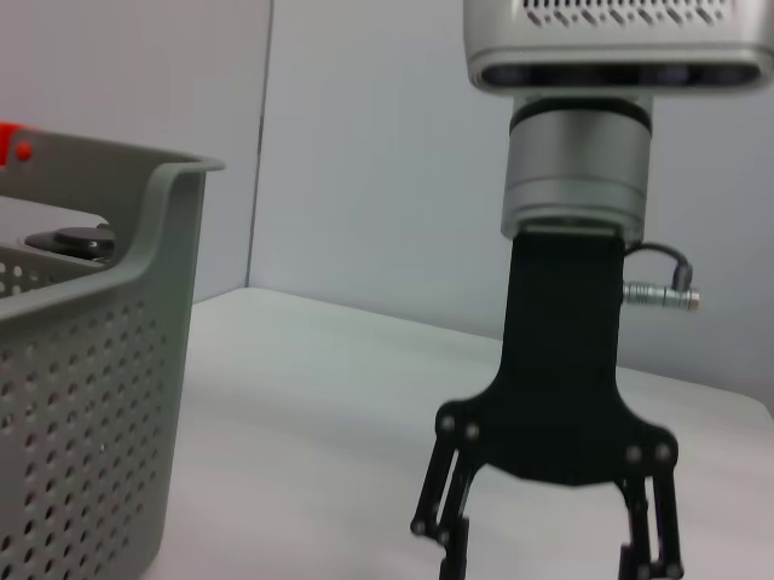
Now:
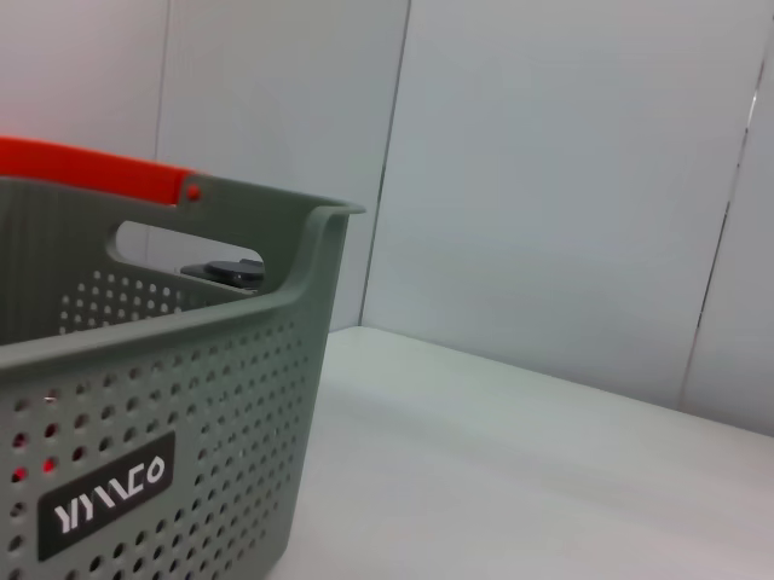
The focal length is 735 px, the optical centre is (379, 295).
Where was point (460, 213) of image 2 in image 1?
[345, 163]
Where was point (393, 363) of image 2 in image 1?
[283, 325]
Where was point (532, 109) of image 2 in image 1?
[414, 50]
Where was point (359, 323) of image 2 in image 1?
[246, 283]
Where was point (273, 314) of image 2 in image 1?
[114, 294]
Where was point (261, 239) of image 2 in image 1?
[104, 204]
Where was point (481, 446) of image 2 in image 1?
[376, 408]
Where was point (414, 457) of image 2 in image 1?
[305, 427]
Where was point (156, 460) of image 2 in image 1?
out of view
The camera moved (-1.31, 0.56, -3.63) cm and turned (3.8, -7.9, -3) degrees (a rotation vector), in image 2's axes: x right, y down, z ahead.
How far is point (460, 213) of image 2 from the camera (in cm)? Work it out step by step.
In image 1: (345, 163)
Lens distortion: small
With the camera's turn undone = (345, 163) rotated by (-3.8, 7.9, 3) degrees = (452, 214)
Disparity in x = 452 - 460 = -8 px, too small to triangulate
Depth: about 88.4 cm
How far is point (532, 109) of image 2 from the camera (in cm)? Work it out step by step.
In image 1: (414, 50)
Lens distortion: small
With the camera's turn undone = (414, 50) rotated by (-3.8, 7.9, 3) degrees = (527, 104)
Disparity in x = 527 - 532 = -5 px, too small to triangulate
Depth: about 83.9 cm
